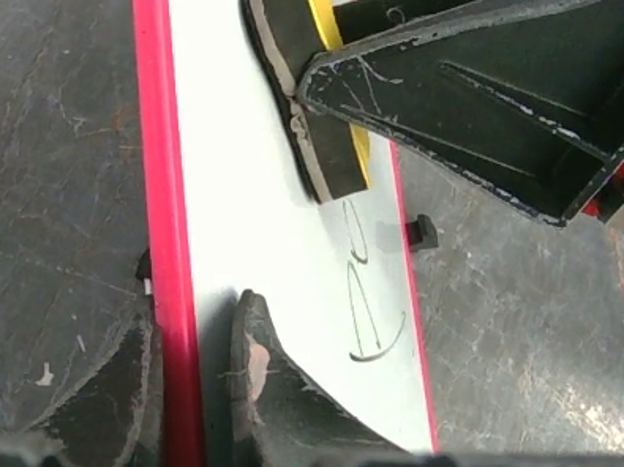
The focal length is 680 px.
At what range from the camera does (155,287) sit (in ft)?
0.394

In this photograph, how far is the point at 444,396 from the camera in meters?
0.406

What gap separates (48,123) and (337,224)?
0.173 meters

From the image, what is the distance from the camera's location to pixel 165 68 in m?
0.127

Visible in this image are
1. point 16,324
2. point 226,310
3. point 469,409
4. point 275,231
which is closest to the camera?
point 226,310

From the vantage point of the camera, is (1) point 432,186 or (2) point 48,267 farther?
(1) point 432,186

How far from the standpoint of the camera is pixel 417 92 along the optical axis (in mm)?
185

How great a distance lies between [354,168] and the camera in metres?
0.209

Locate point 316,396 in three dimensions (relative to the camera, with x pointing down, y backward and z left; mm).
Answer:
(22, -92, 0)

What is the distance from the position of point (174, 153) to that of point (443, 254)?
12.60 inches

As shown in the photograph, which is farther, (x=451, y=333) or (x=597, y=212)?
(x=451, y=333)

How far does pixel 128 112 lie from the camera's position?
13.80 inches

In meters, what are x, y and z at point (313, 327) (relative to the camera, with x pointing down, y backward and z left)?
(0.027, -0.196, 0.000)

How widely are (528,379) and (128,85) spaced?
0.294m

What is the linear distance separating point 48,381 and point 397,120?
8.30 inches

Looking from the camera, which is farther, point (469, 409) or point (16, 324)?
point (469, 409)

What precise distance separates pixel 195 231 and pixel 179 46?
37 mm

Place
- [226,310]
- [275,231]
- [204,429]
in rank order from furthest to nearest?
[275,231]
[226,310]
[204,429]

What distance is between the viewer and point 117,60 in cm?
35.3

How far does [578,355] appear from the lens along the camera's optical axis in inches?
18.11

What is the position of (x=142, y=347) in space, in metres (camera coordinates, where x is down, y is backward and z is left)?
(0.018, -0.107, 0.027)

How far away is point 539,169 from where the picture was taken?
0.192 m

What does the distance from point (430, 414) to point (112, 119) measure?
229 mm
